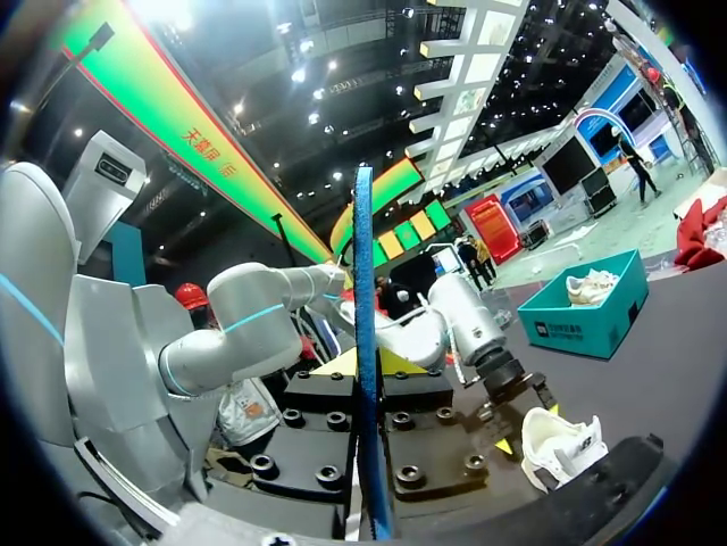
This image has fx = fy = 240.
Please determine whether point (451, 64) is closer to the camera than point (418, 122). (Y/N) Y
Which is farther from the spot the photo was taken from, point (290, 200) or point (249, 172)? Point (290, 200) sits farther back.
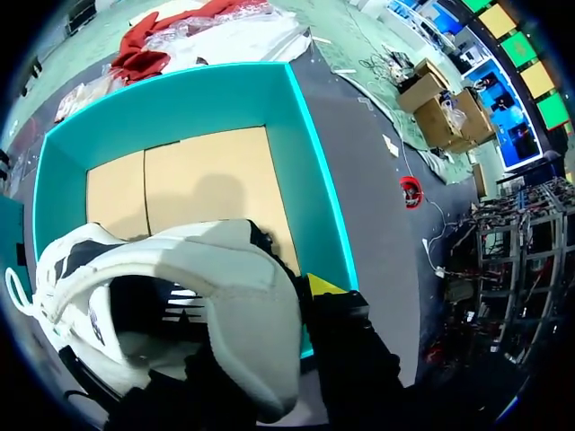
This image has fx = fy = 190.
Please determine whether point (207, 92) is closer to the camera than the box located at (207, 179). (Y/N) Y
Which is farther from the spot the photo was taken from, point (365, 63) or point (383, 196)? Point (365, 63) sits farther back.
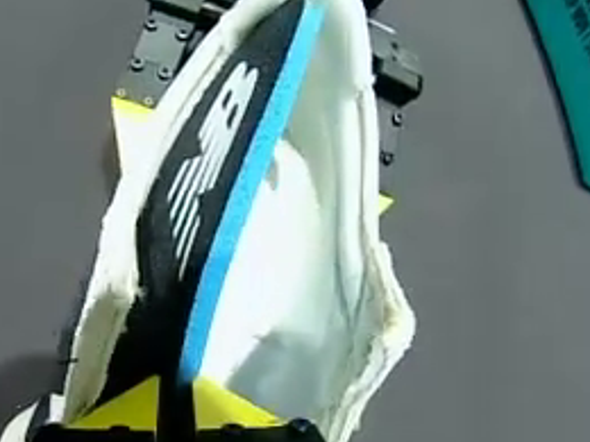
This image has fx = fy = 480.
Please determine whether point (327, 98) is closer to the camera than point (563, 78). (Y/N) Y
Which is farther from the spot the photo was taken from, point (316, 94) or point (5, 32)? Point (5, 32) sits farther back.
